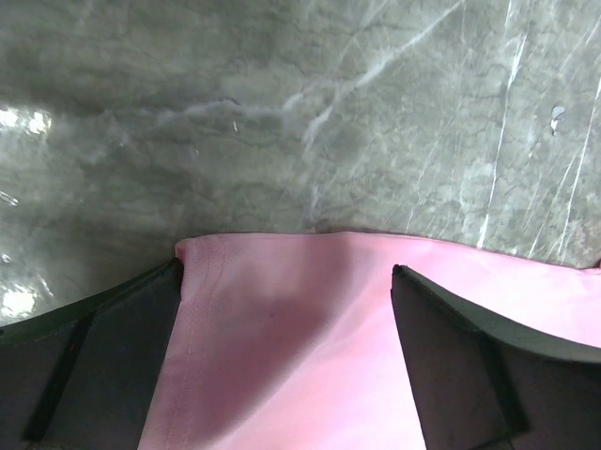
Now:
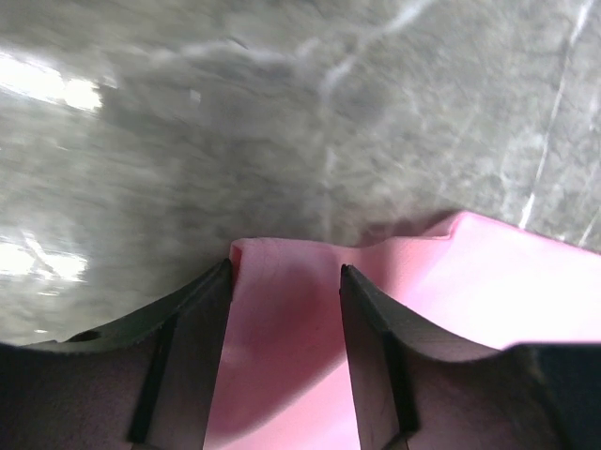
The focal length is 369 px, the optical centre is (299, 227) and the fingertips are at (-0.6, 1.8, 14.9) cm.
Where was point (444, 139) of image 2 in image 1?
[411, 172]
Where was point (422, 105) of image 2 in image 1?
[390, 145]
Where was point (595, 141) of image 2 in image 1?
[535, 166]
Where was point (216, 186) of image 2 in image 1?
[215, 226]
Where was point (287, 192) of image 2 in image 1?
[278, 228]
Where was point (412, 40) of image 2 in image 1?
[380, 91]
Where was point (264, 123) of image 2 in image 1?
[257, 169]
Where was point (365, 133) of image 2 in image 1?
[344, 172]
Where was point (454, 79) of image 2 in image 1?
[415, 121]
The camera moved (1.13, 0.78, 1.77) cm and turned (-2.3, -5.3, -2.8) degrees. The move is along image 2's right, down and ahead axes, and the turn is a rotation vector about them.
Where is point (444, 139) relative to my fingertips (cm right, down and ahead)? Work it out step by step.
Same point in image 1: (411, 172)
Lens distortion: small
With the camera's turn undone = (411, 172) rotated by (2.3, 5.3, 2.8) degrees = (453, 161)
Disparity in y = 161 - 139 = 22 px
Pixels from centre = 161 - 227 = -66 px
Depth = (focal length · move down - pixels from centre · move ahead) / disparity = (369 · 0.78 - (-66) · 1.77) / 22 = (287.82 - (-116.82)) / 22 = 404.64 / 22 = 18.4 cm
Right of the camera = (x - centre x) · depth / focal length = (444 - 299) · 18.4 / 369 = 7.2 cm
Down from the camera = (y - centre y) · depth / focal length = (139 - 227) · 18.4 / 369 = -4.4 cm
From the fingertips = (right, down, depth) - fingertips = (7.2, -4.4, 18.4) - (-0.6, 1.8, 14.9) = (7.8, -6.2, 3.5) cm
Would the fingertips close on that exact spot? no
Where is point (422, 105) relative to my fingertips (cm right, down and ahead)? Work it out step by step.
Same point in image 1: (390, 145)
Lens distortion: small
With the camera's turn undone = (390, 145) rotated by (2.3, 5.3, 2.8) degrees = (433, 132)
Disparity in y = 132 - 105 = 27 px
Pixels from centre = 132 - 227 = -95 px
Depth = (focal length · move down - pixels from centre · move ahead) / disparity = (369 · 0.78 - (-95) · 1.77) / 27 = (287.82 - (-168.15)) / 27 = 455.97 / 27 = 16.9 cm
Right of the camera = (x - centre x) · depth / focal length = (422 - 299) · 16.9 / 369 = 5.6 cm
Down from the camera = (y - centre y) · depth / focal length = (105 - 227) · 16.9 / 369 = -5.6 cm
From the fingertips = (right, down, depth) - fingertips = (5.6, -5.6, 16.9) - (-0.6, 1.8, 14.9) = (6.2, -7.4, 2.0) cm
Would the fingertips close on that exact spot? no
